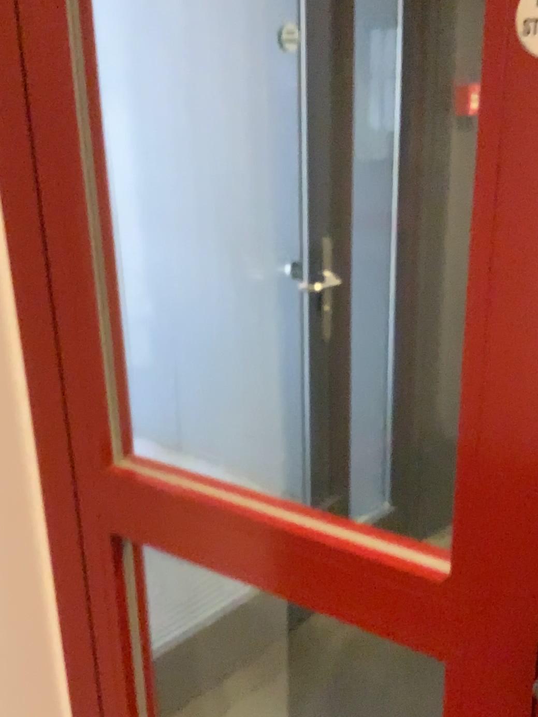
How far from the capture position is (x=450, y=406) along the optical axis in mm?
2827

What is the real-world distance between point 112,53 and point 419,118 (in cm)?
109

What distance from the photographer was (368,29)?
2533 mm

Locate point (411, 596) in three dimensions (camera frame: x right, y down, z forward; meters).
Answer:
(0.14, 0.24, 0.83)

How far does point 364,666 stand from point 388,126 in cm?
163

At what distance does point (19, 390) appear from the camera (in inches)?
44.2

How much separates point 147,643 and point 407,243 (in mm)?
1817

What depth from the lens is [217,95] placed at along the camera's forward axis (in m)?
1.48

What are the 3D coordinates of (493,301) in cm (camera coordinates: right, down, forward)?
(18, -5, 69)

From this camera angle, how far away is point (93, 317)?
103 centimetres

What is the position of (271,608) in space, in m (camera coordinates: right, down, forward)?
(0.01, 0.59, 1.96)

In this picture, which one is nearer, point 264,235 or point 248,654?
point 264,235

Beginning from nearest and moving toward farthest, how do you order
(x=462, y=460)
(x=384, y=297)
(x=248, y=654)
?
(x=462, y=460) < (x=248, y=654) < (x=384, y=297)

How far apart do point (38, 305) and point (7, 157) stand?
0.58 feet

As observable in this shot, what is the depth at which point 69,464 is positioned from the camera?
111 centimetres

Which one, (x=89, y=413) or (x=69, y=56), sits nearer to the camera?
(x=69, y=56)

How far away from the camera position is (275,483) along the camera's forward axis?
6.15ft

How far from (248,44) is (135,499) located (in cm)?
94

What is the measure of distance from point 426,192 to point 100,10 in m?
1.23

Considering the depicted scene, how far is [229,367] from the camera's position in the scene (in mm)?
1621

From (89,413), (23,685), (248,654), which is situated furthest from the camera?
(248,654)

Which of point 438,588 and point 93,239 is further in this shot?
point 93,239

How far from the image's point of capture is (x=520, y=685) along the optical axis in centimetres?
78
